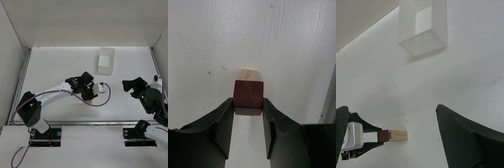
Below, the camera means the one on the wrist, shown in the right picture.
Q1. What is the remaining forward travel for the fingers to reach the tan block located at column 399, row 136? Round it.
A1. Approximately 10 cm.

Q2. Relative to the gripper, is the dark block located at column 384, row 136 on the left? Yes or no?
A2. Yes.

